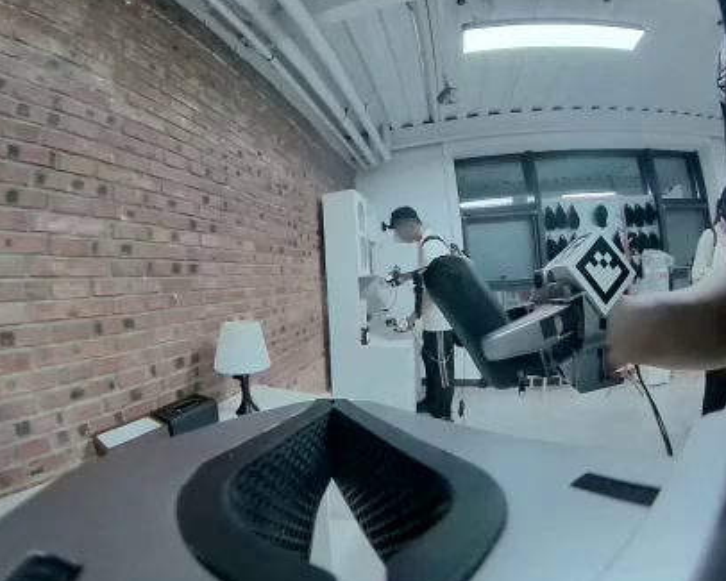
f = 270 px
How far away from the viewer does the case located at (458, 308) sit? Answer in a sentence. In camera coordinates, the case located at (458, 308) has a depth of 0.279 meters.
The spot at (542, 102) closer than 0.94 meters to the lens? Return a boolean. False
